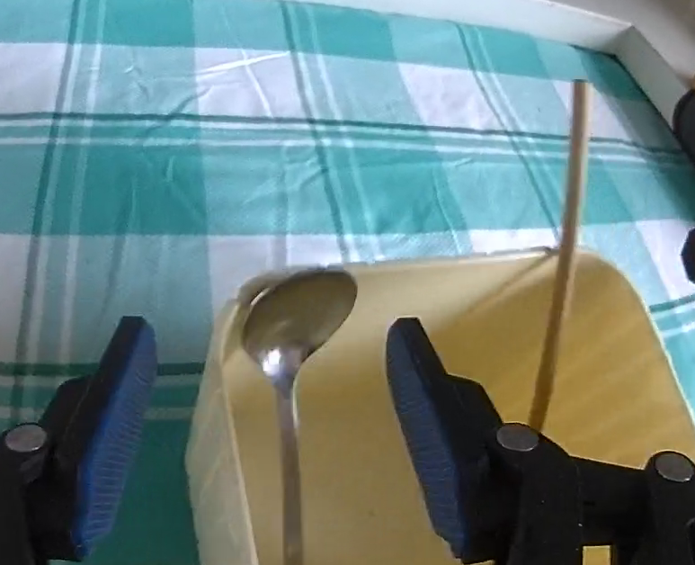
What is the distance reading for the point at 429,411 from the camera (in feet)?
0.312

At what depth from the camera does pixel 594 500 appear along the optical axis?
0.258 feet

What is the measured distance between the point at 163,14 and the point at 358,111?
0.176 m

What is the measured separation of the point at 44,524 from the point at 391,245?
0.291 m

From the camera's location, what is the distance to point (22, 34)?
0.336m

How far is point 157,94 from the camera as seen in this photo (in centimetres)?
35.0

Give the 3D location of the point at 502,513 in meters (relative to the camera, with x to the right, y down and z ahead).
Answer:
(0.024, 0.035, 0.076)

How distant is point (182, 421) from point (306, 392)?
0.198 ft

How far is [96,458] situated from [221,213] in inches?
9.94

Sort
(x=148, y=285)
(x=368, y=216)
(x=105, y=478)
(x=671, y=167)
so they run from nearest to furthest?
(x=105, y=478) → (x=148, y=285) → (x=368, y=216) → (x=671, y=167)

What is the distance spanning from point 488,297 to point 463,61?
0.351 metres

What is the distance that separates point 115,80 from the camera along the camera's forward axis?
346 millimetres

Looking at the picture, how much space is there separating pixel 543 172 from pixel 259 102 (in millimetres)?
233

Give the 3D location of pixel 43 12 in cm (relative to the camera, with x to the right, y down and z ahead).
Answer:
(-23.7, -20.8, 35.0)

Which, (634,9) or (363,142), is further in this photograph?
(634,9)

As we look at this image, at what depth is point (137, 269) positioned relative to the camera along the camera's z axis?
0.280m

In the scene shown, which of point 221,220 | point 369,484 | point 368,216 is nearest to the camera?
point 369,484

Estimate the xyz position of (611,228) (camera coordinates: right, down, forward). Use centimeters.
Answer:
(21.8, -3.5, 41.8)

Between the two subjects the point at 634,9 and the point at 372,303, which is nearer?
the point at 372,303

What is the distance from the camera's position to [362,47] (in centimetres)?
44.1

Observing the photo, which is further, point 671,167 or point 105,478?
point 671,167

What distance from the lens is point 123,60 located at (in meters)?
0.358

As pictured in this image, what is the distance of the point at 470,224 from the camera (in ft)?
1.219
